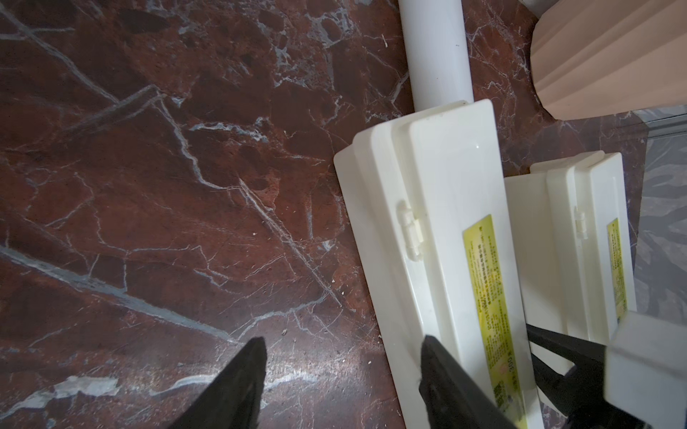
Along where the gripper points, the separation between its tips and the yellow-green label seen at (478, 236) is 7.4 centimetres.
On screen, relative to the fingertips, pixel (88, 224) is higher.
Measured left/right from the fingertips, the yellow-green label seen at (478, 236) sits 9.1 centimetres right.
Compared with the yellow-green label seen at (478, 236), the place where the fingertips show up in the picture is lower.
